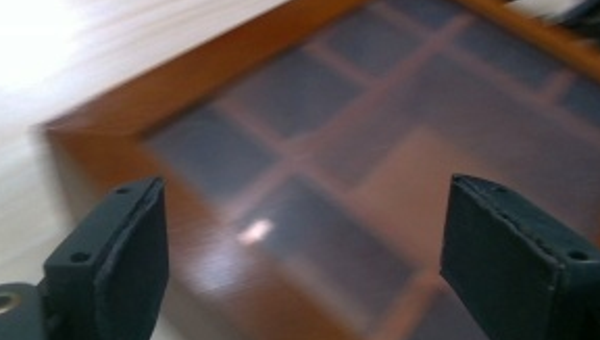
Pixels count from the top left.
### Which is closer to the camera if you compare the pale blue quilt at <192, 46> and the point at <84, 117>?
Not in view

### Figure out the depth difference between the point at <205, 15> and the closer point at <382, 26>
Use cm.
6.0 cm

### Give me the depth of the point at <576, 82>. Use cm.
26.4 cm

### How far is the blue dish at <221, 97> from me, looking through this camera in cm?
Not visible

